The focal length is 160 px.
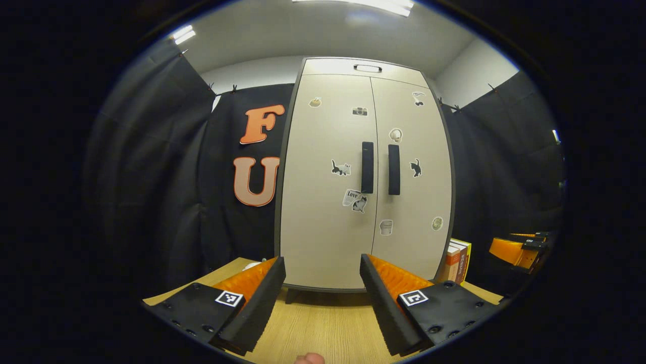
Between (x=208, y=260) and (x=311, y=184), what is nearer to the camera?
(x=311, y=184)

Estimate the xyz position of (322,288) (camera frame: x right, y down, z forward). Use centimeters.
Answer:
(0.3, 38.4, 42.5)

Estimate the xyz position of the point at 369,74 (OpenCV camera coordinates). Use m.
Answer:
(0.180, -0.474, 0.460)

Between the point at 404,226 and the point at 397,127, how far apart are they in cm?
32.7

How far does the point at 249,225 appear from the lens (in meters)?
0.938

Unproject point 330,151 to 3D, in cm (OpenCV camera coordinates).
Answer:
(2.3, -10.1, 43.2)

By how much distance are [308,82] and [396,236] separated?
64.2 centimetres

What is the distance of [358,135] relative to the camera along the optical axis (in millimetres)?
429

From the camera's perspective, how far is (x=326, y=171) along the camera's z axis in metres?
0.427

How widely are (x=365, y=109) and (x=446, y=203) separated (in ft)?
1.367

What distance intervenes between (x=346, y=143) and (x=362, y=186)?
0.477 feet

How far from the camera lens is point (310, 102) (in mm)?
460

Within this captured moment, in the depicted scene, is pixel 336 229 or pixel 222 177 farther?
pixel 222 177

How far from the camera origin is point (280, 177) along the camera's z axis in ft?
1.443

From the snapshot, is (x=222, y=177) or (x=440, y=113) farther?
(x=222, y=177)

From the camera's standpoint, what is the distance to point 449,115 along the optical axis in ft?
2.838

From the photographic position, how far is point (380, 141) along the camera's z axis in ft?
1.380

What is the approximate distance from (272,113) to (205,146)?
52.6cm

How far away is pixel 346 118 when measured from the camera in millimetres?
439

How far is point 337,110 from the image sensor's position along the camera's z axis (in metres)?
0.446

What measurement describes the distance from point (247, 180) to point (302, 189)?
2.108 feet
